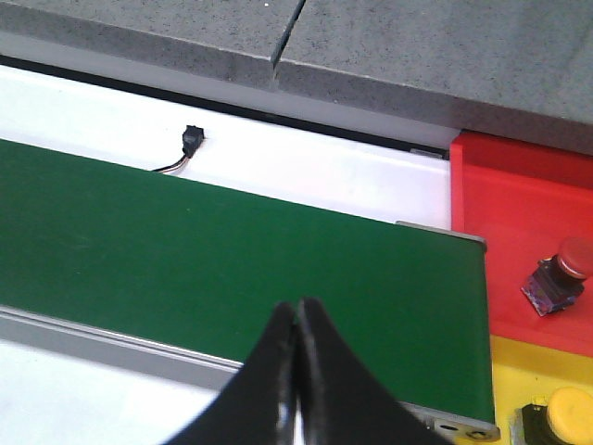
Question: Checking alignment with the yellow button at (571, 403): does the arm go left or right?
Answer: right

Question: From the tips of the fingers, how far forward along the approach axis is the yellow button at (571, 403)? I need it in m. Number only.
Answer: 0.144

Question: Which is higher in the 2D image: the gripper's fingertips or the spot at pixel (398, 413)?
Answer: the gripper's fingertips

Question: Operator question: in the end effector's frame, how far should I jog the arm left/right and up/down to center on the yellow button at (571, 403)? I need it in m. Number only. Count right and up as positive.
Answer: (0.179, -0.155)

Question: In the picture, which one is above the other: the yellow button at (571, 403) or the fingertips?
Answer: the fingertips

